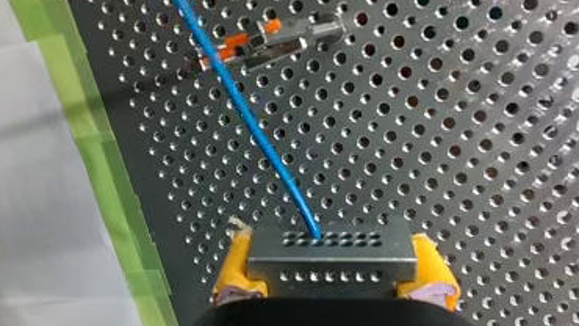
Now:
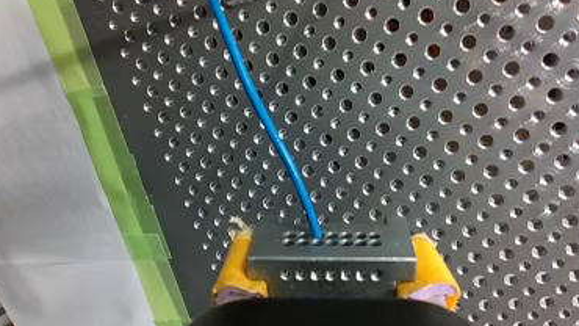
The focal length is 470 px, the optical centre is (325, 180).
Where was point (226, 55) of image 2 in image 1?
[228, 104]
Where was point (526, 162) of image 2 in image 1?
[496, 195]
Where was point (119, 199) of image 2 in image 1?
[122, 238]
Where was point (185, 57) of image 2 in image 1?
[191, 106]
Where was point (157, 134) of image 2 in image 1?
[161, 175]
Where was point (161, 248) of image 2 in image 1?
[162, 284]
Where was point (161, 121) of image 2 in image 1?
[166, 163]
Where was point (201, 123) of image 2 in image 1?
[204, 164]
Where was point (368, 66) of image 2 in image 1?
[356, 114]
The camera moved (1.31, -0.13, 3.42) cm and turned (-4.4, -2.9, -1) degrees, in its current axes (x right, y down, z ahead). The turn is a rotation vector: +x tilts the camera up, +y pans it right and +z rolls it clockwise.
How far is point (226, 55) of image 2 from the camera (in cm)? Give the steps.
Match in image 1: (228, 104)
Lens distortion: small
With the camera's turn undone = (228, 104) rotated by (4.4, 2.9, 1) degrees = (253, 66)
Disparity in x = 253 - 226 = 27 px
Pixels from centre = 253 - 325 = -72 px
Depth = (focal length × move right - pixels from centre × move ahead) / disparity = (470 × 1.31 - (-72) × 3.42) / 27 = (615.7 - (-246.24)) / 27 = 861.94 / 27 = 31.9 cm
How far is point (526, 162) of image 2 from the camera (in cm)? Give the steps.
Match in image 1: (496, 195)
Lens distortion: small
With the camera's turn undone = (496, 195) rotated by (4.4, 2.9, 1) degrees = (524, 162)
Disparity in x = 524 - 526 = -2 px, too small to triangulate
Estimated depth ≈ 28.8 cm
